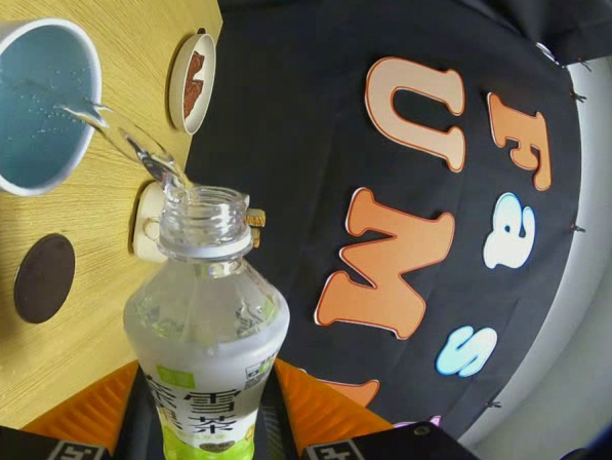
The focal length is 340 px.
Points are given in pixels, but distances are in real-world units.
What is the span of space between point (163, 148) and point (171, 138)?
45 mm

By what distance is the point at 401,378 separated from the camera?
87.4cm

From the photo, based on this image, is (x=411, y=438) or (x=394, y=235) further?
(x=394, y=235)

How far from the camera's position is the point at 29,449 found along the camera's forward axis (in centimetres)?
4.6

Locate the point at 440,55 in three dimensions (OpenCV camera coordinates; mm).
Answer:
(465, -590, 854)

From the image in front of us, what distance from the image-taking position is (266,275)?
0.766m

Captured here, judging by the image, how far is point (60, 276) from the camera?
27.0 cm

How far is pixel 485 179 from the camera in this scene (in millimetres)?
883

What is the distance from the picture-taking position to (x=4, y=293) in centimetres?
18.2

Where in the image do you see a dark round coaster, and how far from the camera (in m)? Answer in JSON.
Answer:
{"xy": [44, 278], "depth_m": 0.242}

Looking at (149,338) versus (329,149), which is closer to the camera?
(149,338)

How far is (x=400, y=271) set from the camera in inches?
32.55

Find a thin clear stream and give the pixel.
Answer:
(125, 137)

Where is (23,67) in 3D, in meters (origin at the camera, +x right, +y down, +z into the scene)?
(-0.122, -0.088, 0.095)

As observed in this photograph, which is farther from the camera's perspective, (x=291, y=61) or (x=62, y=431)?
(x=291, y=61)

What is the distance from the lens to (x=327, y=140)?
0.782m

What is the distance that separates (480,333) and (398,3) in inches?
47.22

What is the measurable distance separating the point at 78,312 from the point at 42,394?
129 millimetres

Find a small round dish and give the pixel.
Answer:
(191, 83)

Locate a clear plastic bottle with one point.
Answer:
[205,321]

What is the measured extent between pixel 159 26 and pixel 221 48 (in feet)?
1.302
